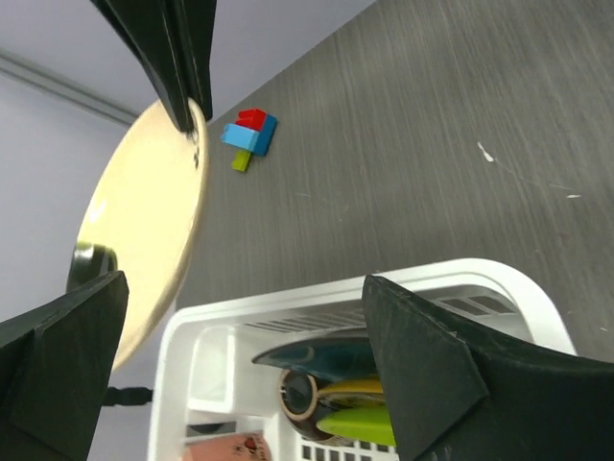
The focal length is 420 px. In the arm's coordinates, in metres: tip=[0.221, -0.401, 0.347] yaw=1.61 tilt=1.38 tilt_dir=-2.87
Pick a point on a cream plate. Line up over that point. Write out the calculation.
Cream plate: pixel (142, 216)
Going straight down, the gripper lands at: (538, 351)
Error right in the picture: about -0.101 m
Error up in the picture: about 0.063 m
Picture right, in the arm's axes = (cos(yaw), sin(yaw)) = (cos(1.61), sin(1.61)) = (-0.039, 0.999)
Picture up, in the arm's axes = (-sin(yaw), cos(yaw)) = (-0.999, -0.039)
Move = error right * picture right + error up * picture up = -0.101 * (-0.039, 0.999) + 0.063 * (-0.999, -0.039) = (-0.059, -0.103) m
Target = tip + move = (0.221, -0.401) + (-0.059, -0.103) = (0.162, -0.504) m
Distance to move = sqrt((-0.059)^2 + (-0.103)^2) = 0.119 m
Lined up to begin with (within 0.02 m)? 0.119 >= 0.02, so no
